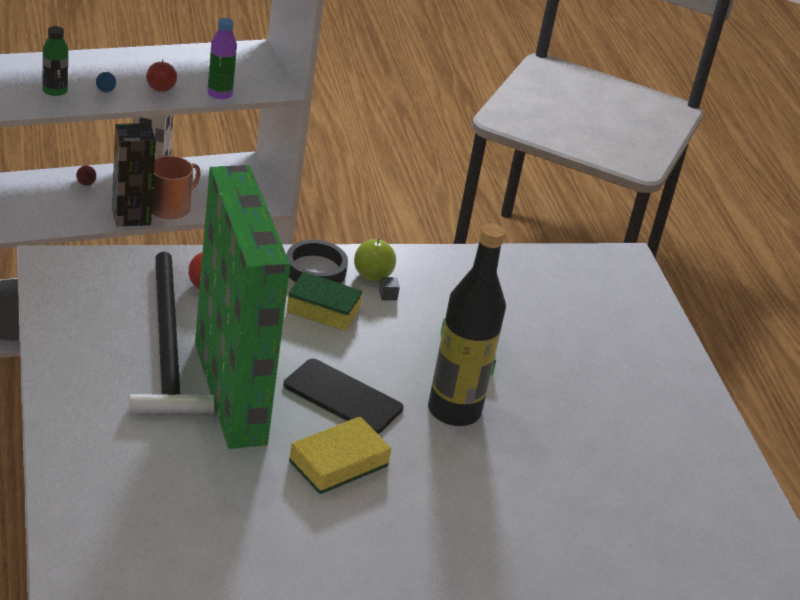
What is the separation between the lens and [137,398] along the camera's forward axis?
209.4cm

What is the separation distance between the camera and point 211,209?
6.804ft

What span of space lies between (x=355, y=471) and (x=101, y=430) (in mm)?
335

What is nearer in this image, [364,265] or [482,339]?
[482,339]

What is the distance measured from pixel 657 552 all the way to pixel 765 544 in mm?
153

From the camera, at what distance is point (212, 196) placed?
2.062m

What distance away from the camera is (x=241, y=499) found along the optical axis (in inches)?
79.14

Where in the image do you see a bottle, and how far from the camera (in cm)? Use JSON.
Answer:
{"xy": [470, 337], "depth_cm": 208.9}

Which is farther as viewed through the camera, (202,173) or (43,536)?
(202,173)

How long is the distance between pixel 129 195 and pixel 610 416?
135.3cm

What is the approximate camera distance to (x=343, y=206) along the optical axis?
3.985 metres

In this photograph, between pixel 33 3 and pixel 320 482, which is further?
pixel 33 3

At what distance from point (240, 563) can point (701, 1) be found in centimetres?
209.2

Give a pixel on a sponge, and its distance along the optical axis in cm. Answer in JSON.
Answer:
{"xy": [339, 455], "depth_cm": 205.3}

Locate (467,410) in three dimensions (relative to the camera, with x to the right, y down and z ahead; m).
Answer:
(0.092, 0.150, 2.166)

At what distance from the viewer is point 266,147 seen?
3.504 m

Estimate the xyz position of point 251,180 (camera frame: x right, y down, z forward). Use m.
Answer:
(-0.191, -0.154, 2.054)

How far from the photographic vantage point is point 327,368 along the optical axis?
2227mm

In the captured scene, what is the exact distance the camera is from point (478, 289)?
2.062 m
